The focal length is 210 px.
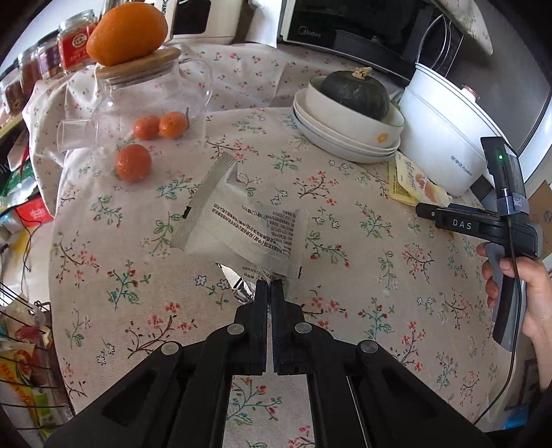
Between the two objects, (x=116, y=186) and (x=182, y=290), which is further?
(x=116, y=186)

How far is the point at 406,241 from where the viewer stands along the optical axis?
211mm

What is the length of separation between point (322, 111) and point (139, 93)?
0.672ft

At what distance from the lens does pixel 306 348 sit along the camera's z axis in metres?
0.071

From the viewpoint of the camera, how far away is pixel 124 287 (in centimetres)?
13.4

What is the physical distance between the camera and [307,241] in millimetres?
188

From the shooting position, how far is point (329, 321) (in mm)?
152

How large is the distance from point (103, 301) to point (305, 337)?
0.512 ft

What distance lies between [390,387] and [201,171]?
0.757ft

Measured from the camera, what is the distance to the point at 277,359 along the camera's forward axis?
0.220ft

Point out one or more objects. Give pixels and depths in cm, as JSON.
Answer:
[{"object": "floral tablecloth", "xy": [345, 293], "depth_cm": 16.7}, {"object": "silver snack wrapper", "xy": [242, 224], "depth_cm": 11.8}]

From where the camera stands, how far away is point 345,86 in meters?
0.206

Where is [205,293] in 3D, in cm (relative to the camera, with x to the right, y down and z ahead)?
(-4.8, 4.5, 14.7)

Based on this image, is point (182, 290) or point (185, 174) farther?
point (185, 174)

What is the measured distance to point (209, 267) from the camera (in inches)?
6.26

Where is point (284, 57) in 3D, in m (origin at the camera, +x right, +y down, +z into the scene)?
(0.024, -0.303, 0.272)

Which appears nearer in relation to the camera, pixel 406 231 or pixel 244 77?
pixel 406 231

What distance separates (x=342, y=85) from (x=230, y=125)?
0.528 ft
